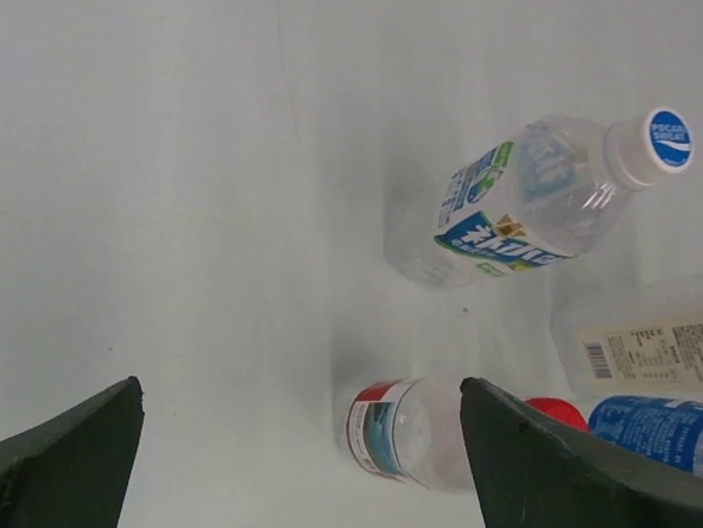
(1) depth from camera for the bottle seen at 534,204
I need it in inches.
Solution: Looks like 10.6in.
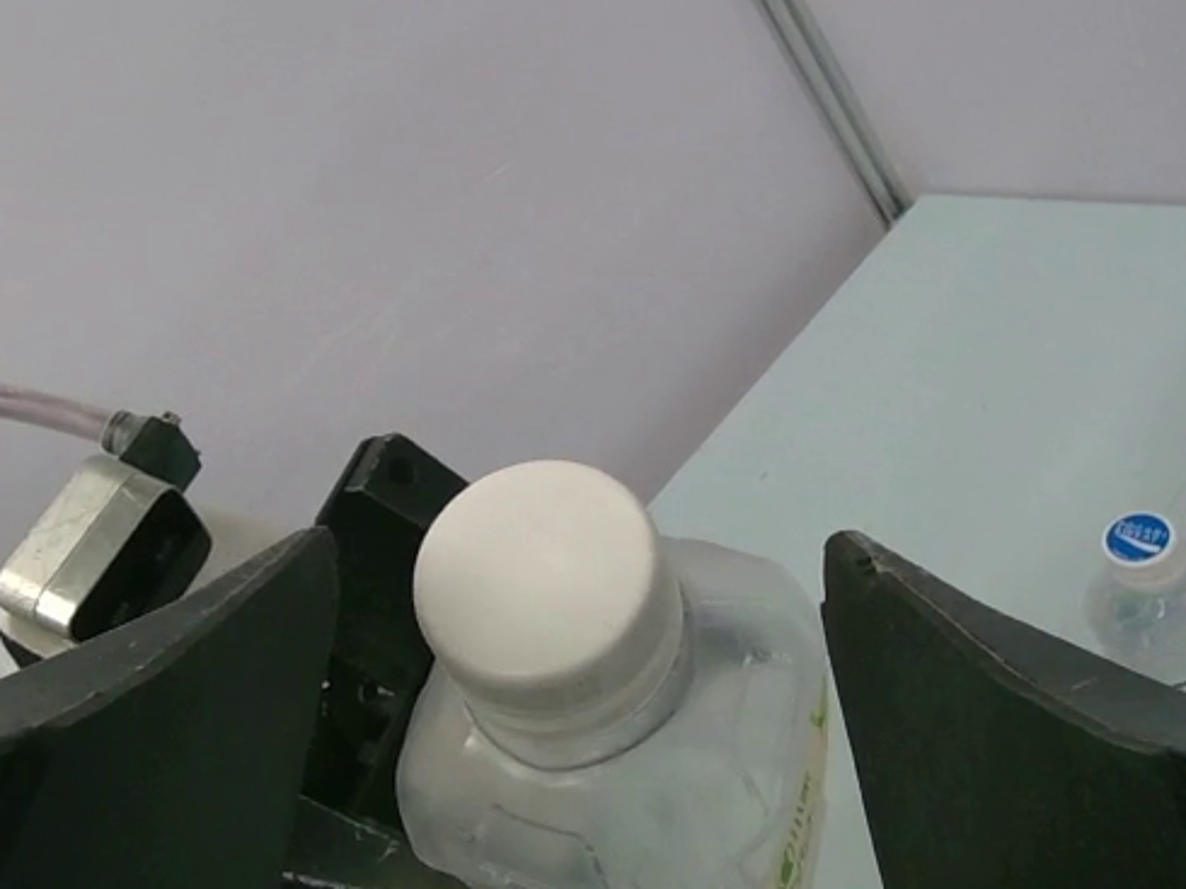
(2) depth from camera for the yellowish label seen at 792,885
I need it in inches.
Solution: Looks like 7.3in.
